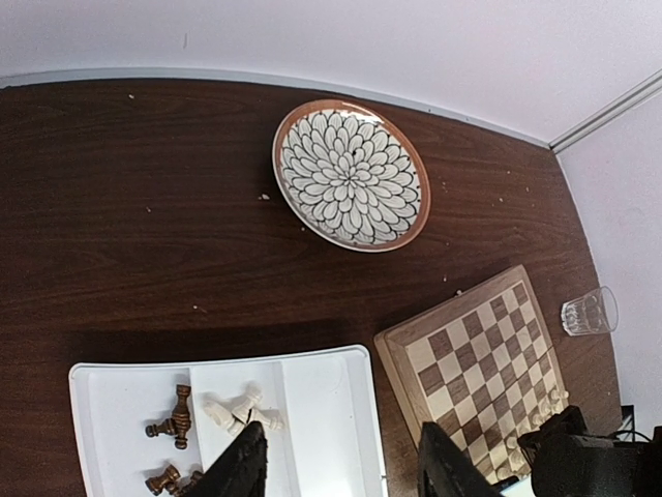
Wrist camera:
(1) How far must the arm move sideways so the gripper is aligned with the white pawn at column 253, row 396? In m, please.
Solution: 0.083 m left
(2) For alignment with the white tray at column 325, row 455, how should the TCP move sideways and vertically in the tool frame? In m, please.
Solution: 0.017 m left, 0.220 m down
(3) In a straight line, how far is the board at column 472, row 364 from the fingertips? In m, please.
Solution: about 0.349 m
(4) Guess how far the white pawn at column 253, row 396 is from the lens. In m, please.
Solution: about 0.299 m
